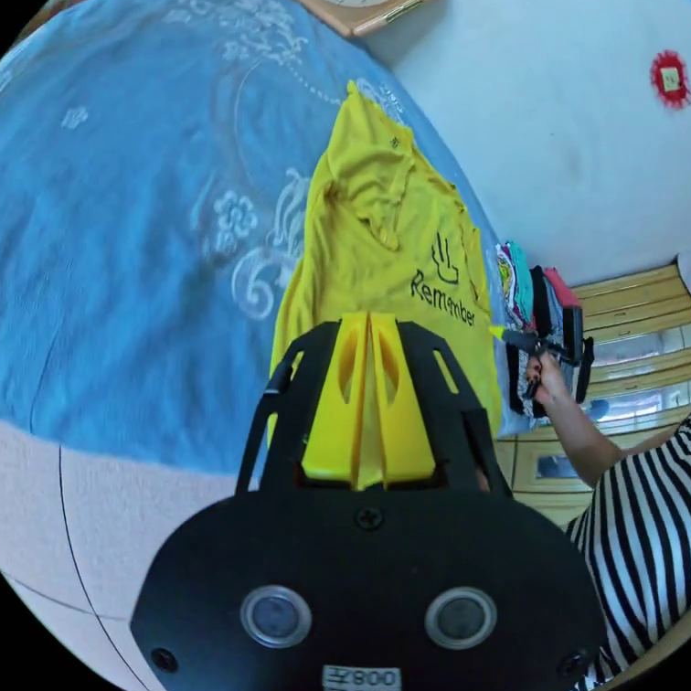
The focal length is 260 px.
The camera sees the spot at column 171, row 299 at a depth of 21 centimeters.
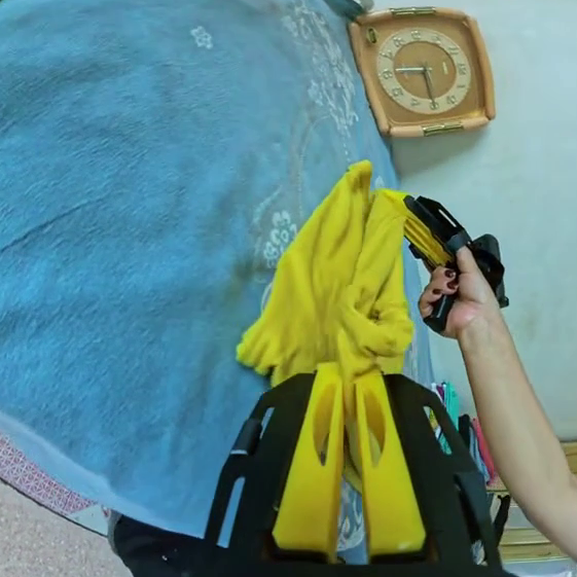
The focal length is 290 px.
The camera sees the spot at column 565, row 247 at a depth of 115 centimeters.
